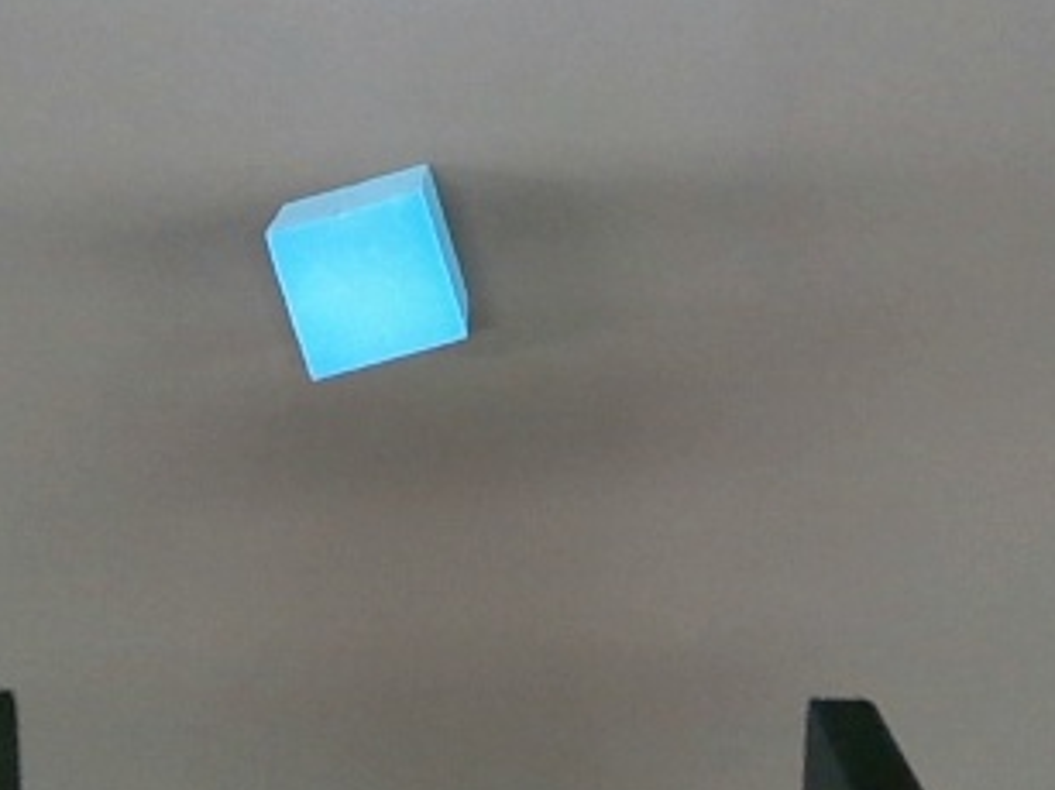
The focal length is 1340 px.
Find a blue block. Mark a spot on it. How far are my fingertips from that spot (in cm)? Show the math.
Where the fingertips would meet: at (418, 724), depth ≈ 16.4 cm
Blue block: at (365, 259), depth ≈ 49.0 cm
Ahead = object depth − fingertip depth = 49.0 − 16.4 = 32.6 cm
Right of the fingertips ≈ -4.0 cm
Down from the fingertips ≈ -4.8 cm
Distance = √(ahead² + right² + down²) = √(32.6² + (-4.0)² + (-4.8)²) = 33.2 cm
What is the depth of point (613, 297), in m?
0.559
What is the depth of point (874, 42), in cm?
54.0
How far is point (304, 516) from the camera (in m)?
0.576
